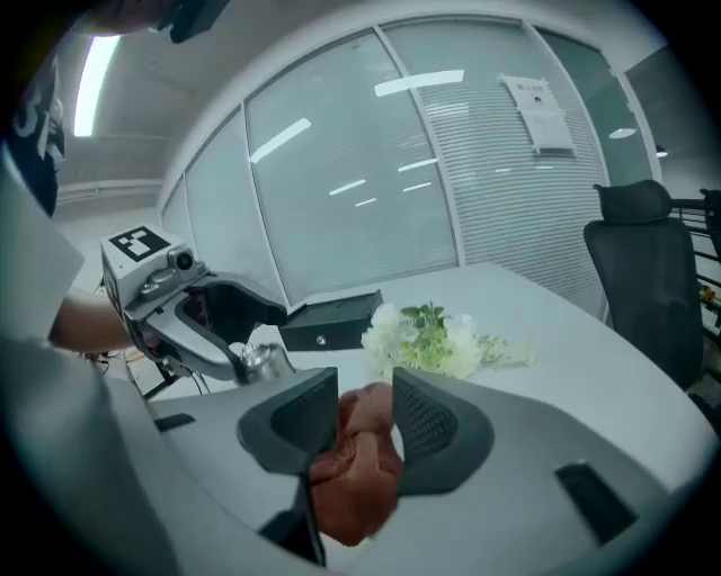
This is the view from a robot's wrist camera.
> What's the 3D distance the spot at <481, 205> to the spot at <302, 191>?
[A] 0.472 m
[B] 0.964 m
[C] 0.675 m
B
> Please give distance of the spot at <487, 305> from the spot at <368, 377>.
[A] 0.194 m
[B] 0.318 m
B
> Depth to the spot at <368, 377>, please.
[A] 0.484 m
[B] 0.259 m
B
